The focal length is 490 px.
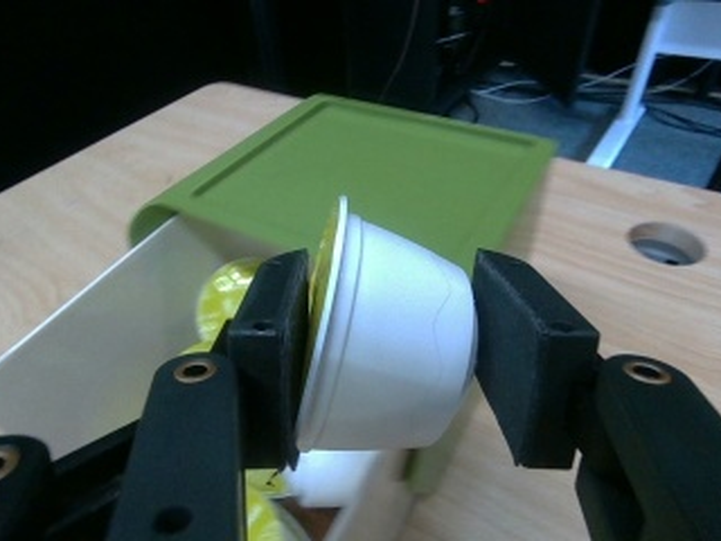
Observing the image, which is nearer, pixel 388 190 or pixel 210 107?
pixel 388 190

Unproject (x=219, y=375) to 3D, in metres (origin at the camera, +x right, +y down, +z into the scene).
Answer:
(-0.020, 0.014, 0.067)

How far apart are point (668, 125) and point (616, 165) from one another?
332mm

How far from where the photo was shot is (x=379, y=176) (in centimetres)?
21.6

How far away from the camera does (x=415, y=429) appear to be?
8.8 centimetres

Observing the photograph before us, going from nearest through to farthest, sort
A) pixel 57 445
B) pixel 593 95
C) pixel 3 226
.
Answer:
pixel 57 445 < pixel 3 226 < pixel 593 95

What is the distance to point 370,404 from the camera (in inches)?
3.23

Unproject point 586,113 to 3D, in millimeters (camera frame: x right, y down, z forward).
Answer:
(782, -542, 1717)

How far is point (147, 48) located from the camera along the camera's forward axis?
1.00 m

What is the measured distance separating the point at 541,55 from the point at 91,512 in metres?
1.86

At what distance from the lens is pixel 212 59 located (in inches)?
47.97

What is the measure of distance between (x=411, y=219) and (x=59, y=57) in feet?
2.92

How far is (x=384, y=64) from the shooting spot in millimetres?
1464

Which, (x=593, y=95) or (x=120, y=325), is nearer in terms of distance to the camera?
(x=120, y=325)

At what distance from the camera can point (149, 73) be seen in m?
1.02

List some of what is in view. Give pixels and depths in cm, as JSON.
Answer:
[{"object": "green lid", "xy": [395, 170], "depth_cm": 22.0}]

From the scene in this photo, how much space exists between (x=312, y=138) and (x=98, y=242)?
0.25 meters

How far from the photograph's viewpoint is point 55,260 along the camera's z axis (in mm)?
383
